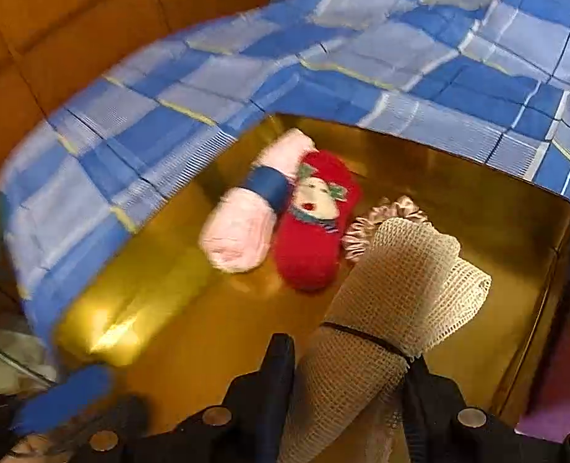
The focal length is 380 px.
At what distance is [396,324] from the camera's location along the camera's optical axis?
0.312 feet

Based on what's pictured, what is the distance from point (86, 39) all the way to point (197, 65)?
410 millimetres

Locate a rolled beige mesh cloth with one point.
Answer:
(395,299)

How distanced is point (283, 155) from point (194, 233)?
0.335ft

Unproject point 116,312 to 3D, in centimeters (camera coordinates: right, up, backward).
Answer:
(-13.9, -6.4, -28.4)

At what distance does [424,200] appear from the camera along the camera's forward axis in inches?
11.29

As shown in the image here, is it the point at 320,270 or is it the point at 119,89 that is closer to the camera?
the point at 320,270

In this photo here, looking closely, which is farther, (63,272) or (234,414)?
(63,272)

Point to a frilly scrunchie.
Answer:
(376, 222)

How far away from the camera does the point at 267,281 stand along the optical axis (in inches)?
11.14

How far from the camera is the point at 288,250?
263 millimetres

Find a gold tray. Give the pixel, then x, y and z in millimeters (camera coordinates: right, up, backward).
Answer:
(518, 219), at (165, 10, -234)

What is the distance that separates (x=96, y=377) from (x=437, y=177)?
0.263 metres

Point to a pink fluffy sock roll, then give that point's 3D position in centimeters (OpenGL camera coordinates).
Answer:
[246, 219], at (-2.8, 0.9, -27.4)

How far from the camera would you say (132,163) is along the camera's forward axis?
453mm

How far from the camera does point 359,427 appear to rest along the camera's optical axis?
0.096m

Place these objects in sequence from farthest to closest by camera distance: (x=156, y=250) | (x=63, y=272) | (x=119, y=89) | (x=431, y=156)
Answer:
1. (x=119, y=89)
2. (x=63, y=272)
3. (x=156, y=250)
4. (x=431, y=156)

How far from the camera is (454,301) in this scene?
0.096 metres

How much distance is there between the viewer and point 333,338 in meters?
0.103

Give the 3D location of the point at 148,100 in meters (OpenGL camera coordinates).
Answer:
(-0.229, 0.212, -0.570)
